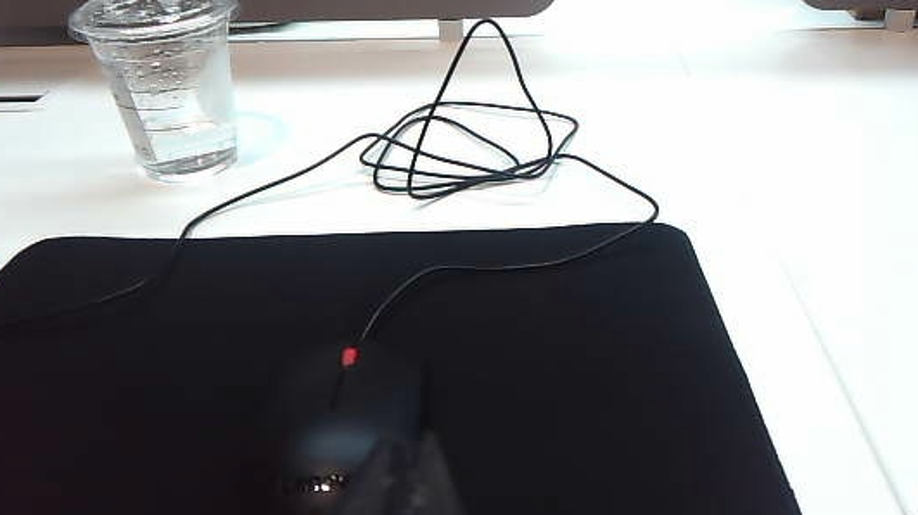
(1) Which is it for the black mouse to reach the cup: farther from the camera, or closer to it?
Solution: Farther.
(2) Where is the cup relative to the black mouse in the image, left or right?
Solution: Left.
(3) I need the image direction: is the cup up or down from the black mouse in this shot?
Solution: Up.
